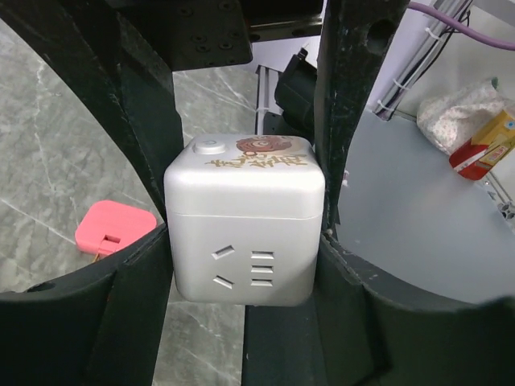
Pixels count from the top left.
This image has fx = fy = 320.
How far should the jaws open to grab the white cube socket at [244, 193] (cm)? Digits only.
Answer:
5.4
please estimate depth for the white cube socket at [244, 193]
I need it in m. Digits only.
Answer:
0.105
